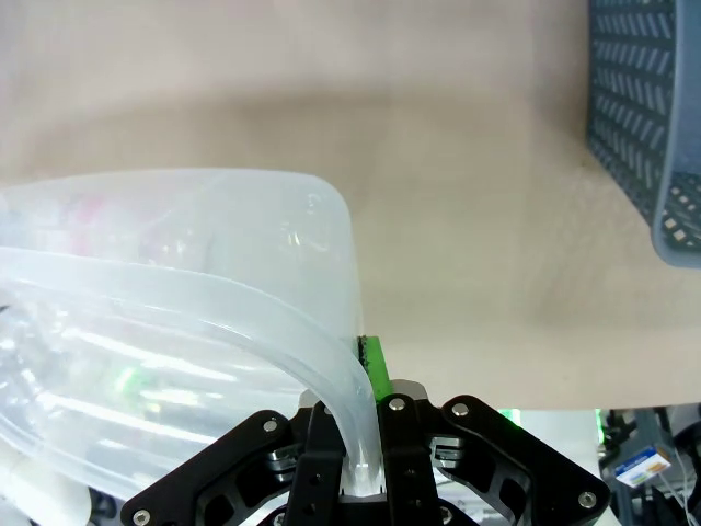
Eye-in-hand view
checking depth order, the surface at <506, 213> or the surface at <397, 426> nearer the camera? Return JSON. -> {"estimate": "surface at <397, 426>"}
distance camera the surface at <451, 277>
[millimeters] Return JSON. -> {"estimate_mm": 315}
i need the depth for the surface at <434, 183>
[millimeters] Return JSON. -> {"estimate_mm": 275}
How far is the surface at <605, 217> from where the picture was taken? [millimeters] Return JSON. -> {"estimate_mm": 261}
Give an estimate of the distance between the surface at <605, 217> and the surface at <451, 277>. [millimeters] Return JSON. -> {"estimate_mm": 135}
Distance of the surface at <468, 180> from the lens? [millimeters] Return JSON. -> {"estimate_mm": 269}
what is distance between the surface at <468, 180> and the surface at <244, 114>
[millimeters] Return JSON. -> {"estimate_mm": 168}
